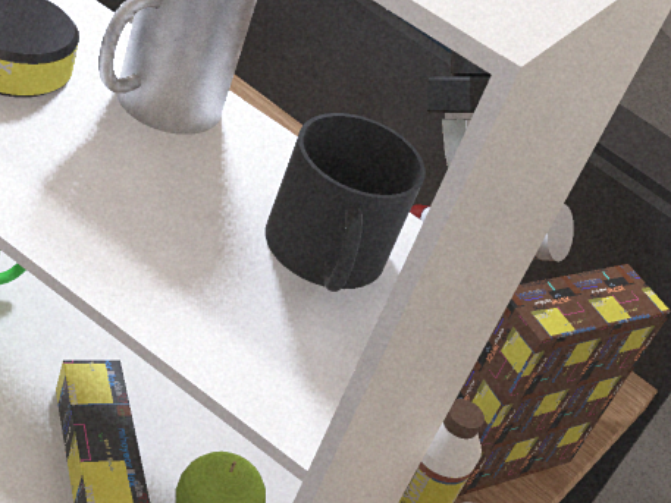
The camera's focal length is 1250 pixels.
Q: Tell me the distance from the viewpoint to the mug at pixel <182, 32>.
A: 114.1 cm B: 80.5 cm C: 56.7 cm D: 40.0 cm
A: B
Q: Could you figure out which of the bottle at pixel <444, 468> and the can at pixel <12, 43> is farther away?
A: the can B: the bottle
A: B
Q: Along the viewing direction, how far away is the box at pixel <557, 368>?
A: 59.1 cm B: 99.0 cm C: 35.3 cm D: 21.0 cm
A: B
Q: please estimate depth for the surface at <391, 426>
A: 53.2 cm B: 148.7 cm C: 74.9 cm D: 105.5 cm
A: C
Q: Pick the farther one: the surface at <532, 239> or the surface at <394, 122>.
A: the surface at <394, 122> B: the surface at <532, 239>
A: A
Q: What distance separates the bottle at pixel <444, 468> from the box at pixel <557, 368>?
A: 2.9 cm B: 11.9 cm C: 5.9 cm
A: B
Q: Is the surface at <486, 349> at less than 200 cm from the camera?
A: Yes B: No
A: A
